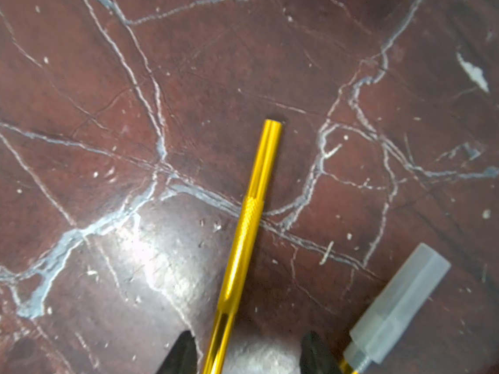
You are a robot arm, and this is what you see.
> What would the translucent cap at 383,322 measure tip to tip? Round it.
close to 5 cm
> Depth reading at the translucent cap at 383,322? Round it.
The camera is 10 cm from the translucent cap at 383,322.
